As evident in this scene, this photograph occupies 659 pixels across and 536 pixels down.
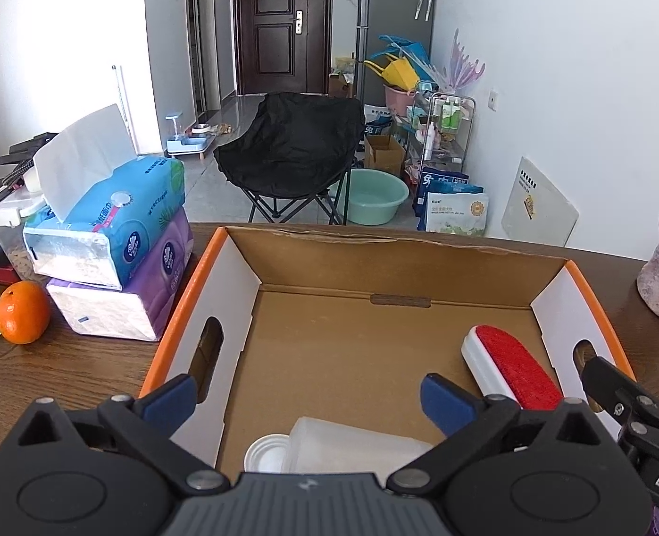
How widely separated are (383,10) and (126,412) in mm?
2844

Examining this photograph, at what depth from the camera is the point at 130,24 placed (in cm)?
165.0

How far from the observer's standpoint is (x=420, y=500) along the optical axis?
5.1 cm

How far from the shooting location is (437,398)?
0.117 metres

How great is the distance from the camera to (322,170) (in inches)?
51.83

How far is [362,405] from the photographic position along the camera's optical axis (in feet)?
0.797

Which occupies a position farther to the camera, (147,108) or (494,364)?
(147,108)

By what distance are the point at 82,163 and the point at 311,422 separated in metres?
0.250

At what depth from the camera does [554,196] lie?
991 mm

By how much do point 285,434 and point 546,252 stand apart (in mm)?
403

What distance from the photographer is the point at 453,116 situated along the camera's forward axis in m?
1.514

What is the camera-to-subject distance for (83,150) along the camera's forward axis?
8.60 inches

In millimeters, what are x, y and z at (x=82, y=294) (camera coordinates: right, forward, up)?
(-199, 234, -18)

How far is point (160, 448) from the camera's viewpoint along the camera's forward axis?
63 millimetres

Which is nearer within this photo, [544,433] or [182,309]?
[544,433]

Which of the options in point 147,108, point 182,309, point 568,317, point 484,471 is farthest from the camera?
point 147,108

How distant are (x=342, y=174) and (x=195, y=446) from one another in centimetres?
120.5

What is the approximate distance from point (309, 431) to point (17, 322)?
28.7cm

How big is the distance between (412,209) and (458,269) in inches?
64.04

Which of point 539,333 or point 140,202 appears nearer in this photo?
point 140,202

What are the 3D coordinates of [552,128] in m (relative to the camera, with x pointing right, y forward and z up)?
(0.781, 0.985, 0.496)

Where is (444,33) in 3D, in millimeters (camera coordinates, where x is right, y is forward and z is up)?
(798, 1928, 1606)

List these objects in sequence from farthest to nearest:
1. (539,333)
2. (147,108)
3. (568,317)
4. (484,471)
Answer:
(147,108) → (539,333) → (568,317) → (484,471)
